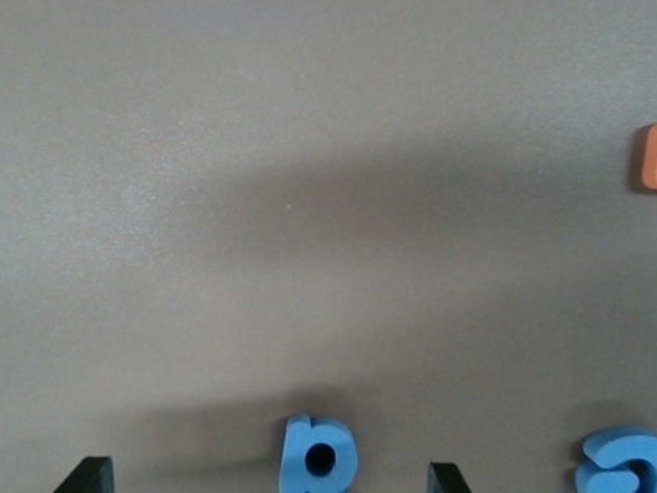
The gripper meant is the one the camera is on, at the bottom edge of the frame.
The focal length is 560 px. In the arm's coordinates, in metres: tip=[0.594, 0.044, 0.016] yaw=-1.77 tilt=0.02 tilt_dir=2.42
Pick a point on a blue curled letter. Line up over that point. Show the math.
Blue curled letter: at (319, 453)
Spot straight below the gripper: (273, 474)
Gap right in the picture ≈ 0.015 m
Gap up in the picture ≈ 0.002 m
Picture right, in the arm's axes = (cos(yaw), sin(yaw)) = (cos(-1.77), sin(-1.77)) = (-0.198, -0.980)
Picture up, in the arm's axes = (-sin(yaw), cos(yaw)) = (0.980, -0.198)
Move = gap right · picture right + gap up · picture up = 0.015 · (-0.198, -0.980) + 0.002 · (0.980, -0.198) = (-0.001, -0.015) m
New position = tip + move = (0.594, 0.044) + (-0.001, -0.015) = (0.593, 0.029) m
Length of the move = √((-0.001)² + (-0.015)²) = 0.015 m
Already lined up (within 0.02 m)? 0.015 < 0.02, so yes
